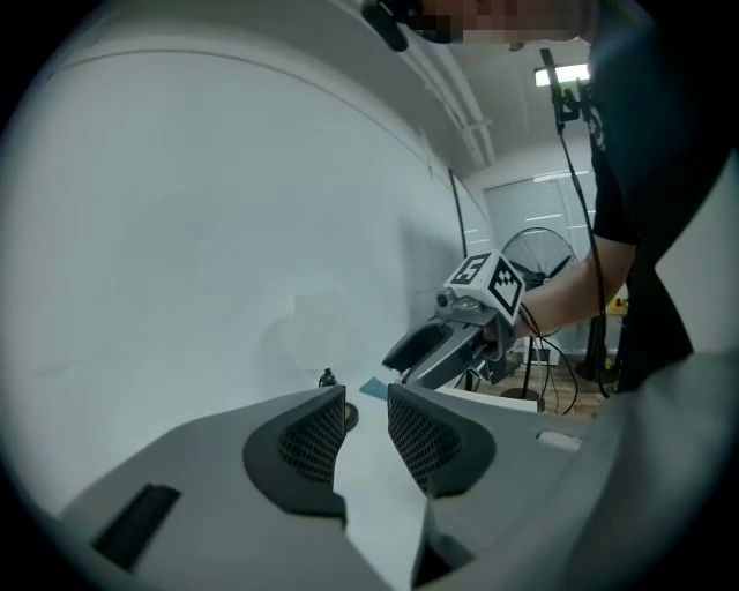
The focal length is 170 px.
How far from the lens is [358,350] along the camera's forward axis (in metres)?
0.660

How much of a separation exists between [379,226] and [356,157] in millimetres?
368

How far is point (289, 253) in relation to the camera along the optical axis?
1.611 feet

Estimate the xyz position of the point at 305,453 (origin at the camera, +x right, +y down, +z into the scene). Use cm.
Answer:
(-3.2, 7.8, 6.7)

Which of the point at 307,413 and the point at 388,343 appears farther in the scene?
the point at 388,343

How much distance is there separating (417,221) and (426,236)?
0.443ft

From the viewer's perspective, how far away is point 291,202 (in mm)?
497

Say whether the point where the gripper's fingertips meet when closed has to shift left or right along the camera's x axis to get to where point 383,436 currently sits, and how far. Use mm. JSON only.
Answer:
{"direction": "right", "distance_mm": 29}

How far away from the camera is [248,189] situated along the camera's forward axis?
400 mm

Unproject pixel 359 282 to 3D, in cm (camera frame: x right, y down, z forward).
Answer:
(-4.0, -5.8, 68.7)

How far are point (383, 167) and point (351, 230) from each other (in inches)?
20.67

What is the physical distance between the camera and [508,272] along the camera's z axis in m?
0.175

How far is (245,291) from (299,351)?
21.5 cm

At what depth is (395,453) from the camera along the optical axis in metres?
0.326

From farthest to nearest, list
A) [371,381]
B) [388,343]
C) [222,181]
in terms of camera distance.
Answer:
1. [388,343]
2. [371,381]
3. [222,181]

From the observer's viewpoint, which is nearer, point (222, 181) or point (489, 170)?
point (222, 181)

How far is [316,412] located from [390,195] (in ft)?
3.350

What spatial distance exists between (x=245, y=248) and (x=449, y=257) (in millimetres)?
1472

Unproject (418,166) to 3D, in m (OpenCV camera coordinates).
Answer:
(0.387, -1.033, 1.169)

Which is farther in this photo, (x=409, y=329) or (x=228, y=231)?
(x=409, y=329)

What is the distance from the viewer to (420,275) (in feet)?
3.386

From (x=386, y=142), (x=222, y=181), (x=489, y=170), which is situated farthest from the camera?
(x=489, y=170)

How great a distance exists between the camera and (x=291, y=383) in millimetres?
464

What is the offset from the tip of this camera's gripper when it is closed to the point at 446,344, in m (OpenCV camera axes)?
(0.073, -0.003, 0.063)

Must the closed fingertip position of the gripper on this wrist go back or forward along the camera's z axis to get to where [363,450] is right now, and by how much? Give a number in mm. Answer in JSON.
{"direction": "forward", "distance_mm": 230}

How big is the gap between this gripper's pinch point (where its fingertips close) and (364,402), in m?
0.523

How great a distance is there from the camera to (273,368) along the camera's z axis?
43.2 centimetres
